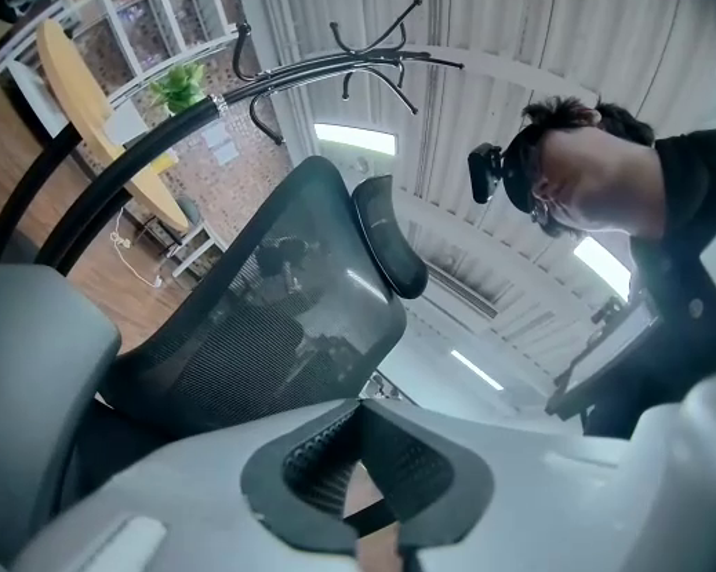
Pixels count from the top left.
How far does the point at (524, 357) lie from the point of view of this shot?
A: 4.25 metres B: 2.63 metres C: 6.85 metres
B
The point at (471, 319) and the point at (178, 273): which is further from the camera?
A: the point at (471, 319) B: the point at (178, 273)
A
Tell me if the point at (167, 232) is beyond 4 metres from the camera.
A: No B: Yes
A
Can you estimate how far the point at (524, 357) is from the point at (178, 273)?
A: 4.99 metres B: 23.53 metres C: 51.09 metres D: 10.83 metres
A
What's the 3D distance the point at (534, 312) to the point at (320, 117)?
A: 3.67 metres B: 8.06 metres
A
Between the point at (166, 258) and the point at (167, 232), what's the distance?
A: 1.01 metres B: 1.81 metres C: 0.56 metres D: 0.31 metres
C
